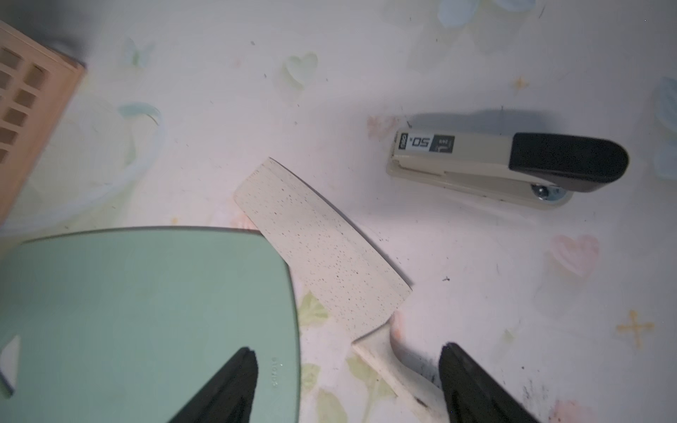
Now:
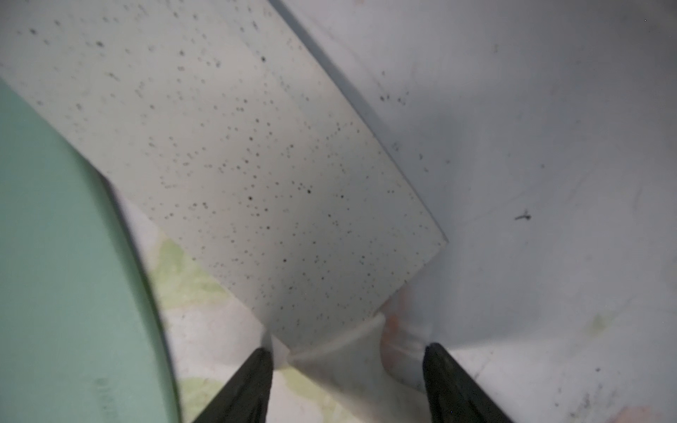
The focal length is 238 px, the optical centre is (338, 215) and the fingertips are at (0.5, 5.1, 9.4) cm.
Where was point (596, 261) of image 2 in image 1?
[491, 299]
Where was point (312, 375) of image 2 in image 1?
[361, 349]
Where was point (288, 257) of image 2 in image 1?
[350, 298]
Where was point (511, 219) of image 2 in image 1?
[440, 280]
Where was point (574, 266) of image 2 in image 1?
[480, 302]
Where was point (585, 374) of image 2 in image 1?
[516, 371]
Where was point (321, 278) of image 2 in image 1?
[363, 306]
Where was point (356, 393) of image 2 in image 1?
[380, 358]
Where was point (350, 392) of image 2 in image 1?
[378, 358]
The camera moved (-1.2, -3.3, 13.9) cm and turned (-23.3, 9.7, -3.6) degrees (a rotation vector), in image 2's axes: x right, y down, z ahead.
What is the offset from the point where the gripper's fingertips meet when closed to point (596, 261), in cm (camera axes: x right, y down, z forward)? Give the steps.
Same point in image 1: (491, 299)
Lens distortion: small
Corrected for the turn = (491, 299) rotated by (23.3, -9.7, 3.6) degrees = (430, 203)
Shift in x = 430 - 596 = -166 px
Pixels from centre = 430 - 338 = 92 px
Depth = (focal length * move right - pixels from centre * move ahead) / shift = (238 * (-1.2) - 92 * 13.9) / (-166) = (-285.6 - 1278.8) / (-166) = -1564.4 / (-166) = 9.4 cm
Right of the camera = (x - centre x) * depth / focal length = (596 - 338) * 9.4 / 238 = 10.2 cm
Down from the camera = (y - centre y) * depth / focal length = (261 - 215) * 9.4 / 238 = 1.8 cm
Offset = (right, down, depth) - fingertips = (10.2, 1.8, 9.4) - (0.5, 5.1, 9.4) = (9.7, -3.3, 0.0) cm
Between the fingers? no
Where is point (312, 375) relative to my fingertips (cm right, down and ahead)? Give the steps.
Same point in image 1: (361, 349)
Lens distortion: small
Corrected for the turn = (361, 349) rotated by (23.3, -9.7, 3.6) degrees = (315, 240)
Shift in y = 240 - 375 = -135 px
Pixels from centre = 240 - 215 = 25 px
Depth = (focal length * move down - pixels from centre * move ahead) / shift = (238 * (-3.3) - 25 * 13.9) / (-135) = (-785.4 - 347.5) / (-135) = -1132.9 / (-135) = 8.4 cm
Right of the camera ≈ -0.9 cm
Down from the camera ≈ 5.3 cm
Offset = (right, down, depth) - fingertips = (-0.9, 5.3, 8.4) - (0.5, 5.1, 9.4) = (-1.4, 0.2, -1.0) cm
Between the fingers? yes
